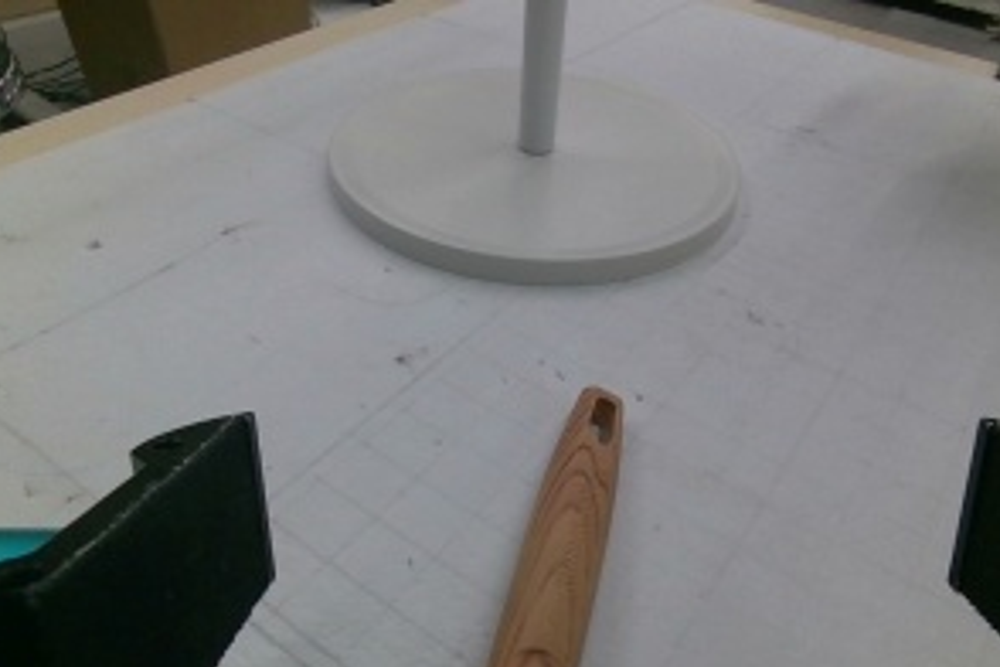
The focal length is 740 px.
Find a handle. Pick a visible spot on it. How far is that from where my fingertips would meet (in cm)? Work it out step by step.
Where the fingertips would meet: pixel (600, 457), depth ≈ 11.4 cm
Handle: pixel (539, 638), depth ≈ 17.7 cm
Ahead = object depth − fingertip depth = 17.7 − 11.4 = 6.3 cm
Right of the fingertips ≈ -0.9 cm
Down from the fingertips ≈ 4.8 cm
Distance = √(ahead² + right² + down²) = √(6.3² + (-0.9)² + 4.8²) = 8.0 cm
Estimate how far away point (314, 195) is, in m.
0.355
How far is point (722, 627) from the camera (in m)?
0.206
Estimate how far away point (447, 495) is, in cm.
23.2
